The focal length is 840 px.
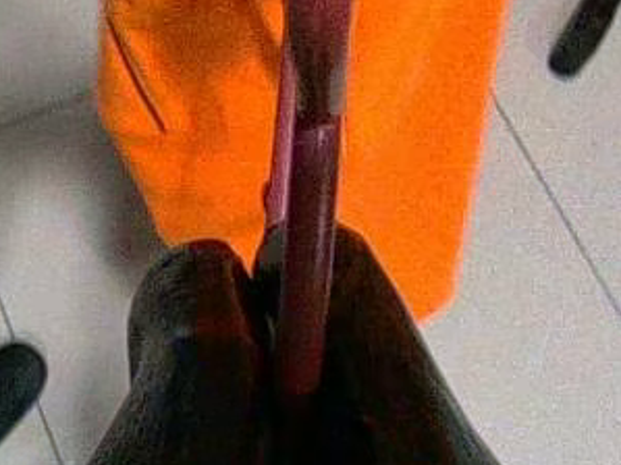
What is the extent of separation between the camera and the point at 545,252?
825 mm

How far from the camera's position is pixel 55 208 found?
81.0 centimetres

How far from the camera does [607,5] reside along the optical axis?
877 millimetres

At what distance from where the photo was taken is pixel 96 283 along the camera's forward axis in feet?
2.601

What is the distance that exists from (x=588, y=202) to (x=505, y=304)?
13.3cm

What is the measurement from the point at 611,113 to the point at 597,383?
268 millimetres

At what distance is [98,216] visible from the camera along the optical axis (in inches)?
31.92

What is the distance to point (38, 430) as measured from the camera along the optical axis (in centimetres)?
75.5

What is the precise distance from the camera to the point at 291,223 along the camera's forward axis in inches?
2.61

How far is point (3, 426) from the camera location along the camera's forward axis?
2.384 feet

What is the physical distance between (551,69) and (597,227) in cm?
16.7

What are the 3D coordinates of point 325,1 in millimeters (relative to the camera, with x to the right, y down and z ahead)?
(1, -17, 62)

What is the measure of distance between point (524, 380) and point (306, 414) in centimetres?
74.7

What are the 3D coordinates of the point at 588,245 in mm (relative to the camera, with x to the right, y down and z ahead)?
(257, 13, 830)

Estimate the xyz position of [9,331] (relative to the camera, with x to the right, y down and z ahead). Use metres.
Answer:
(-0.291, 0.096, 0.776)

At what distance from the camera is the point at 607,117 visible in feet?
2.853

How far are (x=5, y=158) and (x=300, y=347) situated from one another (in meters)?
0.815
